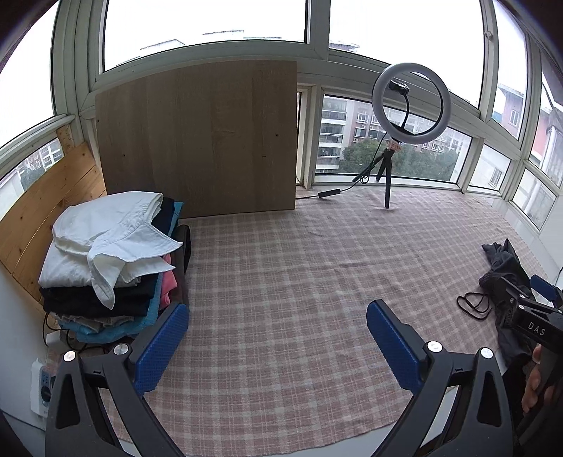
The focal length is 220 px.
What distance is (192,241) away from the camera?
47.9 centimetres

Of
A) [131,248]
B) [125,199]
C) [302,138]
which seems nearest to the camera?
[131,248]

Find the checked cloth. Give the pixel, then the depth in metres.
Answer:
(282, 281), 0.408 metres

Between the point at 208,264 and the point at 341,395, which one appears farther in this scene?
the point at 208,264

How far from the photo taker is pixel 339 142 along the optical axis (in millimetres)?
650

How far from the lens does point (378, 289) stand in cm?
39.6

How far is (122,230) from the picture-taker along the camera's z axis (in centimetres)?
24.9

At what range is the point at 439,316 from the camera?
1.102 ft

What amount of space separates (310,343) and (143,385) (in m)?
0.303

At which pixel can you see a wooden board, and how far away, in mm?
(201, 141), 454 mm

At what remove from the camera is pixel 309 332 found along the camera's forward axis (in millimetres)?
330

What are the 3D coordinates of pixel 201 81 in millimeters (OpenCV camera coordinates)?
(-181, -363, 377)

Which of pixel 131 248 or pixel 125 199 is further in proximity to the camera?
pixel 125 199

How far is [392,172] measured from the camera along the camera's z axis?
2.470 feet

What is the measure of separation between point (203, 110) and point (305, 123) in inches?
11.37

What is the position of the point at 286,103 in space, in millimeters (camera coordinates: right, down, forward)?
(16, -321, 444)

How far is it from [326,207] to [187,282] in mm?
419

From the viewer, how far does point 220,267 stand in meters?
0.427

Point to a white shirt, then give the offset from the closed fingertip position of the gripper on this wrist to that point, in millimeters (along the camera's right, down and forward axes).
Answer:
[116, 232], offset (-231, -42, 110)

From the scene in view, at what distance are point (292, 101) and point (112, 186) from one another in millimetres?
528
